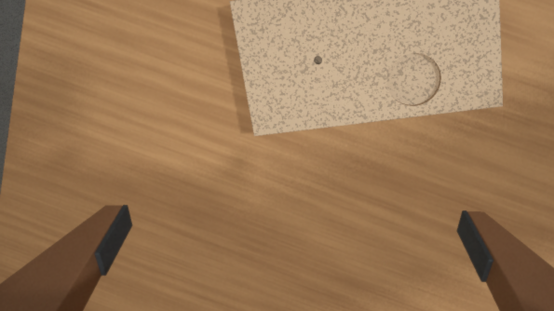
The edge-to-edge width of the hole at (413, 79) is 0.034 metres.
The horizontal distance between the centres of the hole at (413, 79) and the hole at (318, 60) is 0.062 metres.
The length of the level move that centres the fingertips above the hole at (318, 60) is 0.034 metres.
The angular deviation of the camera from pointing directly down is 20 deg.
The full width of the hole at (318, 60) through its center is 0.005 metres.
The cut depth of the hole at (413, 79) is 0.005 metres.
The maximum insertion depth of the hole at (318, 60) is 0.010 metres.
